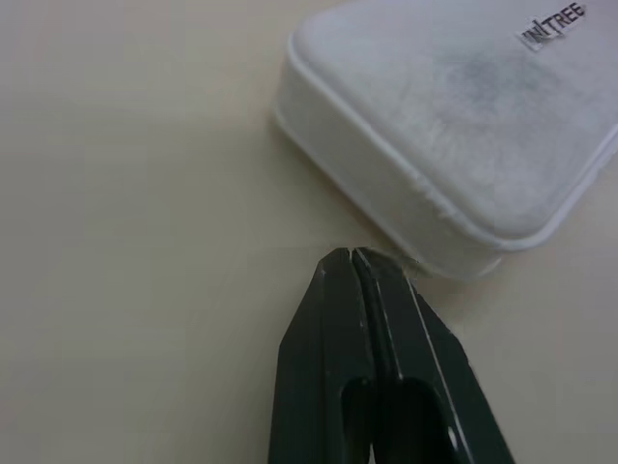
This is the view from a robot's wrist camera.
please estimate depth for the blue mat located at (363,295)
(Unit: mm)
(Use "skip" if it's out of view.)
skip
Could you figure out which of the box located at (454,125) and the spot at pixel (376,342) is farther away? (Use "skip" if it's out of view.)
box located at (454,125)
